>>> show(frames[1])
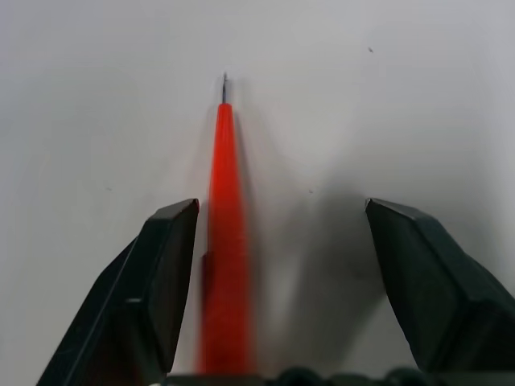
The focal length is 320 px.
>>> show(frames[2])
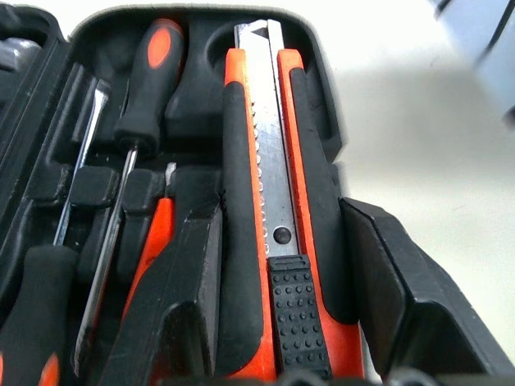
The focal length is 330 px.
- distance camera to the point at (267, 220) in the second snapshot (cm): 10.2
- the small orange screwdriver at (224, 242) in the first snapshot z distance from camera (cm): 9.2
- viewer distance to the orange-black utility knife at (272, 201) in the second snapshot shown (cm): 10.6
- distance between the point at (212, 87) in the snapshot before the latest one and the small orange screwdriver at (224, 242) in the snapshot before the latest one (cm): 6.7
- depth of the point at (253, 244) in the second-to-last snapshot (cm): 9.7
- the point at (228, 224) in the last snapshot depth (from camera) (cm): 9.5
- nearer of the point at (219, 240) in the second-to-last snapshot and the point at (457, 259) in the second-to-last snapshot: point at (457, 259) in the second-to-last snapshot
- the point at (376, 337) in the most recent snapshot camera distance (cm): 7.1
